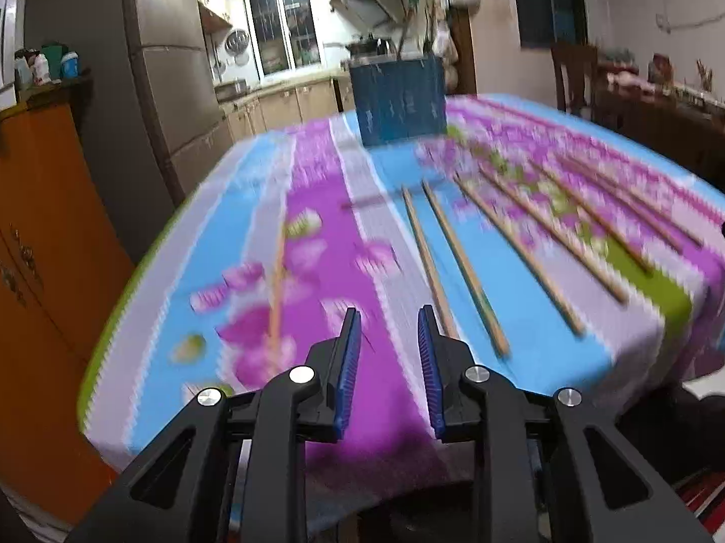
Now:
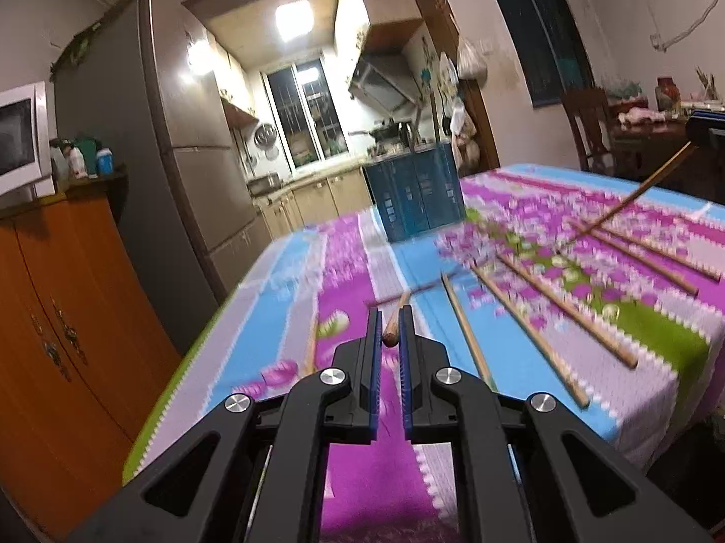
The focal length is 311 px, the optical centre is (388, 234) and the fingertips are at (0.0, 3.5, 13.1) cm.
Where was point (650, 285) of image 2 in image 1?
[637, 230]
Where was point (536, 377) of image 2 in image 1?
[530, 302]
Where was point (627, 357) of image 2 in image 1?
[619, 293]
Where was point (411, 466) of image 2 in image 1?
[407, 387]
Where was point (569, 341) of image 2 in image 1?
[561, 265]
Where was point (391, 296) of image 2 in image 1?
[367, 198]
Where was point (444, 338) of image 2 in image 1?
[428, 247]
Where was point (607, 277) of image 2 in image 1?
[594, 212]
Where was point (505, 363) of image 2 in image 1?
[496, 279]
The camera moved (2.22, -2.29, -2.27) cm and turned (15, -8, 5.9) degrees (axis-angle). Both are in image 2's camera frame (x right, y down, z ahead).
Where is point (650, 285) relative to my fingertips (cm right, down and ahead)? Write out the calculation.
In image 1: (637, 230)
Lens distortion: too large to triangulate
Depth ≈ 20.9 cm
Right of the camera ≈ 24.5 cm
Down from the camera ≈ 4.8 cm
From the fingertips = (right, down, depth) - fingertips = (24.5, 4.8, 20.9) - (0.0, 3.5, 13.1) = (24.5, 1.3, 7.8) cm
Between the fingers? no
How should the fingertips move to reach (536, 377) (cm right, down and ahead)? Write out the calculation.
In image 1: (530, 302)
Lens distortion: too large to triangulate
Depth ≈ 18.2 cm
Right of the camera ≈ 10.4 cm
Down from the camera ≈ 10.0 cm
From the fingertips = (right, down, depth) - fingertips = (10.4, 10.0, 18.2) - (0.0, 3.5, 13.1) = (10.4, 6.5, 5.1) cm
Between the fingers? no
